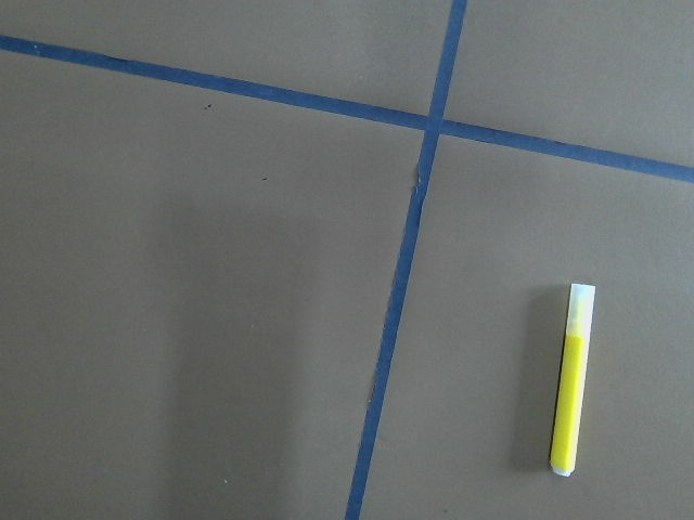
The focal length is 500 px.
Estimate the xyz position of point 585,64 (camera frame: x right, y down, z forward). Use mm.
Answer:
(166, -136, 350)

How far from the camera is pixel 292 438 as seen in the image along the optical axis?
1.189 feet

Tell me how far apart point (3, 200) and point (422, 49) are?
1.049ft

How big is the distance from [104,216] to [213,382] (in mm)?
144

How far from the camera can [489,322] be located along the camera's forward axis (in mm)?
357

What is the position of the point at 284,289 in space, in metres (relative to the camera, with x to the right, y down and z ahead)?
(-0.045, 0.023, 0.359)

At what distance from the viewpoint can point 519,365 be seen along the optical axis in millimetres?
358

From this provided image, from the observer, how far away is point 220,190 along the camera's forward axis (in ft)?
1.173

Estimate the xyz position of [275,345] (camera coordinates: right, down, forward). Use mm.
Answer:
(-51, 63, 360)

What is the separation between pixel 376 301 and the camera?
35.8cm

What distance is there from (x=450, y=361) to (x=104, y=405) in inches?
9.96

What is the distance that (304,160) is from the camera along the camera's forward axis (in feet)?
1.167

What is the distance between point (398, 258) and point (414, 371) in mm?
82

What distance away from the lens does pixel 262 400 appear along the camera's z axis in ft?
1.187

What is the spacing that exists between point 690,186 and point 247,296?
0.323m

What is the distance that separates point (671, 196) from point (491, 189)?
0.416 feet

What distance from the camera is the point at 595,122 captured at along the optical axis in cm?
35.1

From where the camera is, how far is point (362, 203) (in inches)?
14.01
